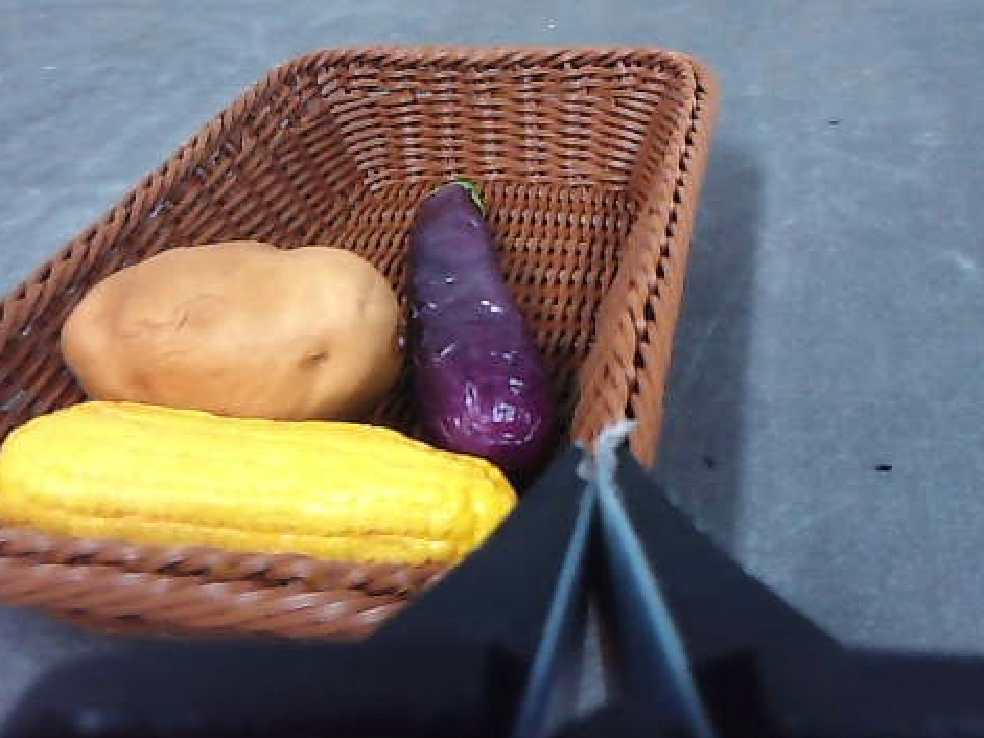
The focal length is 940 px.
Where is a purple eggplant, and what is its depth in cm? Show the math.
Position in the image: (477, 373)
Edges: (410, 360), (522, 319)
Apparent size = sqrt((522 - 410)^2 + (360 - 319)^2) = 119 px
Real size: about 3.3 cm
Depth = focal length * real size / apparent size = 940 * 3.3 / 119 = 26.1 cm
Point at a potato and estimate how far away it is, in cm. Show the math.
Position in the image: (268, 331)
Edges: (69, 314), (398, 341)
Apparent size = sqrt((398 - 69)^2 + (341 - 314)^2) = 330 px
Real size: about 8.8 cm
Depth = focal length * real size / apparent size = 940 * 8.8 / 330 = 25.1 cm
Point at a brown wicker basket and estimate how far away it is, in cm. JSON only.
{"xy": [583, 139], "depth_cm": 41.0}
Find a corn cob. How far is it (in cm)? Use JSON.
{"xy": [120, 471], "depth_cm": 22.5}
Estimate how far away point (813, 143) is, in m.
0.463
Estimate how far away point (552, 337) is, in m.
0.327
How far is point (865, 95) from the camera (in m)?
0.505
